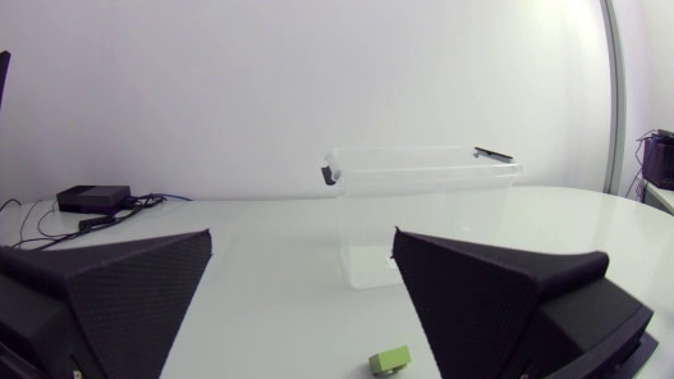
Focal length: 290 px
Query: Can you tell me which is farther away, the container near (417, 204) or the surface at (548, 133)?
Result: It would be the surface at (548, 133).
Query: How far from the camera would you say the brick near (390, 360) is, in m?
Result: It's about 0.236 meters away.
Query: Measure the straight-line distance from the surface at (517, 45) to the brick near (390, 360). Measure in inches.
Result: About 39.3 inches, straight-line.
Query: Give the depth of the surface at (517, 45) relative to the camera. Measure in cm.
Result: Roughly 76.0 centimeters from the viewpoint.
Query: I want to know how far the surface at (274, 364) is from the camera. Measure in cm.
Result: Roughly 26.0 centimeters from the viewpoint.
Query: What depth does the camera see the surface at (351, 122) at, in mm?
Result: 765 millimeters or so.
